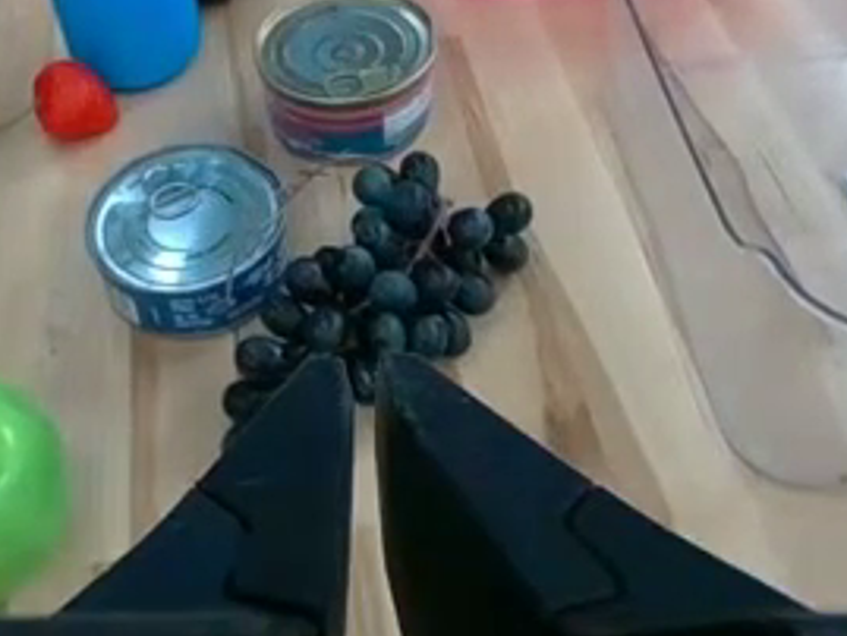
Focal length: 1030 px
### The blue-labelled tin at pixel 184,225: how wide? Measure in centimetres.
Close to 7.8 cm.

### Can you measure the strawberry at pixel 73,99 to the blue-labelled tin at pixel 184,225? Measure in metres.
Roughly 0.113 m.

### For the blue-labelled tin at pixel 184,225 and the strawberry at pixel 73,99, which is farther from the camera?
The strawberry is more distant.

